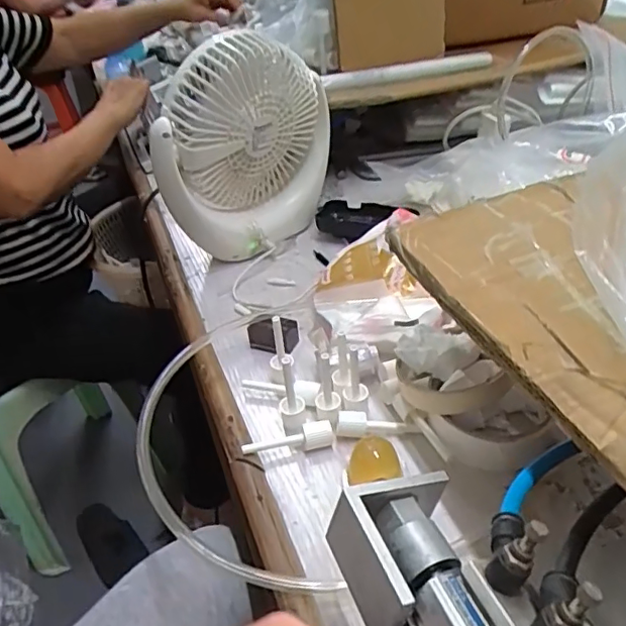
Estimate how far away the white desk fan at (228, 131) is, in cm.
58.3
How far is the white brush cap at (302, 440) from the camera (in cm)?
40.3
